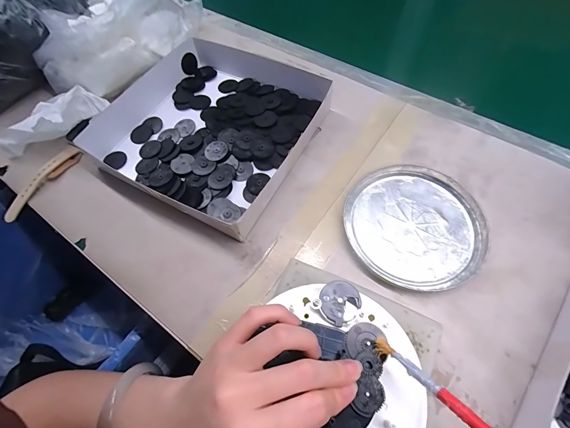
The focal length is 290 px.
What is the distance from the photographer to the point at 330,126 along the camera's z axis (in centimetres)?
35.1

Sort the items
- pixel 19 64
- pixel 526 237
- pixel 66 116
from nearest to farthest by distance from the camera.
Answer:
pixel 526 237
pixel 66 116
pixel 19 64

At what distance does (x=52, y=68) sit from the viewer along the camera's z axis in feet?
1.144

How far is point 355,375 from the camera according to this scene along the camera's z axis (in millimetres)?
174

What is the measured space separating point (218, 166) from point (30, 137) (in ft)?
0.732

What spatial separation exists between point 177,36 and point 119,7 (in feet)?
0.261

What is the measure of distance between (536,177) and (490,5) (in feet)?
1.756

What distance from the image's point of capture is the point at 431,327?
0.213 m

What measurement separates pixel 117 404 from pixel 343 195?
0.255 m

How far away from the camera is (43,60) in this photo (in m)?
0.346

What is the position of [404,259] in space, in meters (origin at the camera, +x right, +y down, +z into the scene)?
(0.110, 0.042, 0.268)

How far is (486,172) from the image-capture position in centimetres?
30.6

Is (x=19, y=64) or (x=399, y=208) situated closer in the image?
(x=399, y=208)

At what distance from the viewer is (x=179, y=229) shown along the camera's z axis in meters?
0.295

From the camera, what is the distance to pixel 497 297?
9.76 inches

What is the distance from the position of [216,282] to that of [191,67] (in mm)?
297

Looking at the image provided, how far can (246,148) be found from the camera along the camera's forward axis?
12.69 inches

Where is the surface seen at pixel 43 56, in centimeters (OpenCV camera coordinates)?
(-28.7, -18.7, 34.6)

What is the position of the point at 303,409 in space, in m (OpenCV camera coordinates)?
(0.009, 0.096, 0.143)

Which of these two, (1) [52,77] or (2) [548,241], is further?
(1) [52,77]

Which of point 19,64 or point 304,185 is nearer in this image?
point 304,185

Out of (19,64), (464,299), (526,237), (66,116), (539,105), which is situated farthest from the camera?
(539,105)

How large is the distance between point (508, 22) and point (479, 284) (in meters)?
0.657
